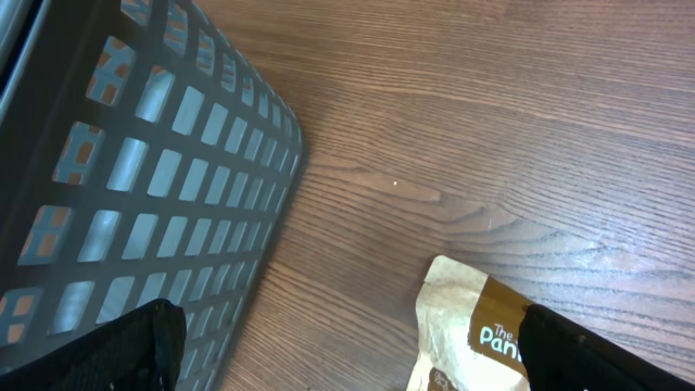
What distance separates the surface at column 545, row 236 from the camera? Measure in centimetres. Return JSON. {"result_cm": 28.8}
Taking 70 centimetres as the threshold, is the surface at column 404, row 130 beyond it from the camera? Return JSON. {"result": false}
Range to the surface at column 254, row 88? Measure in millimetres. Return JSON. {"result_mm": 240}
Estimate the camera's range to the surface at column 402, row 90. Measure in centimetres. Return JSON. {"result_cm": 34.9}
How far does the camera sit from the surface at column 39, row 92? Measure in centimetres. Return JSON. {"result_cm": 12.1}
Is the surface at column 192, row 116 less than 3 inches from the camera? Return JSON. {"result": false}
